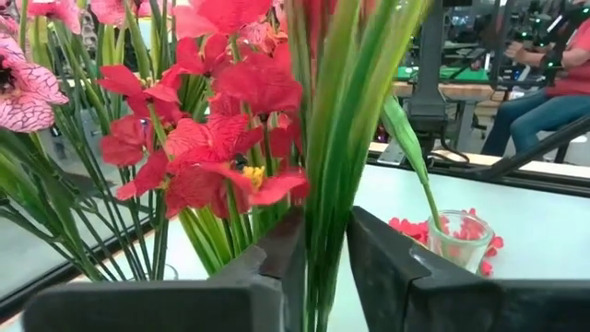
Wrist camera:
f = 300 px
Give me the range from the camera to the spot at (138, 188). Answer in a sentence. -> I'd estimate 136 millimetres.
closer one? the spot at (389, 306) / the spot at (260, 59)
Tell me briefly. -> Closer: the spot at (389, 306)
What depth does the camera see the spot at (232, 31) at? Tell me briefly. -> Depth: 103 millimetres.
